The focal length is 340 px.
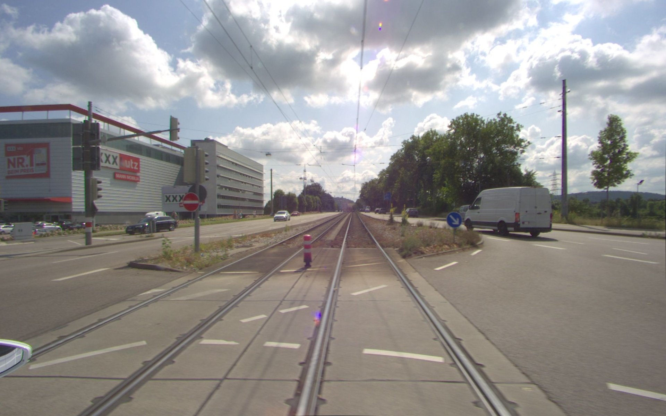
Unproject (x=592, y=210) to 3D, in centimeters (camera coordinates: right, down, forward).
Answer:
(2687, -38, 3533)

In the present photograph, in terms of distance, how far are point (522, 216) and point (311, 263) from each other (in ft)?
41.3

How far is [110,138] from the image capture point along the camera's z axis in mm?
17409

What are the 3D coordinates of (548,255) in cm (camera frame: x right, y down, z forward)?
(687, 126, 1085)

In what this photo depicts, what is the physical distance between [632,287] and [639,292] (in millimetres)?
435

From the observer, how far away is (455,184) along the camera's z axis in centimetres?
4778

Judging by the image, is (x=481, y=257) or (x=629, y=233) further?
(x=629, y=233)

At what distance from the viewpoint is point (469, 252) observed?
450 inches

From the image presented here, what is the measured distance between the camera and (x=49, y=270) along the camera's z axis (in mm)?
9239

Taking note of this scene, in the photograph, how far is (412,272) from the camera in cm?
810

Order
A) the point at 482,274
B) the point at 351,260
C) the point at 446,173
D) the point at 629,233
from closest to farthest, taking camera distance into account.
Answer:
the point at 482,274 → the point at 351,260 → the point at 629,233 → the point at 446,173

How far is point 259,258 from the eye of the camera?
34.6ft

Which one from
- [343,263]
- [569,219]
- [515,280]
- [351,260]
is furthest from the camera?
[569,219]

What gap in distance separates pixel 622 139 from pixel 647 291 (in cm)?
2627

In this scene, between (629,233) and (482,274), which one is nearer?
(482,274)

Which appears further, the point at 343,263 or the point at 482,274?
the point at 343,263

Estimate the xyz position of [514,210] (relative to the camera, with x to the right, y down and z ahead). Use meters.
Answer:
(9.24, -0.19, 17.39)

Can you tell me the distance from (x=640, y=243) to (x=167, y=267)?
19.1m

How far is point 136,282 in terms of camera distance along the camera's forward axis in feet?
23.4

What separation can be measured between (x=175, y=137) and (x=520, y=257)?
16.1 metres

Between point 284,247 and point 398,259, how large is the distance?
17.5ft

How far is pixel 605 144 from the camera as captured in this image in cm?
2650

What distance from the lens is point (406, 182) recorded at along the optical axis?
79178 mm
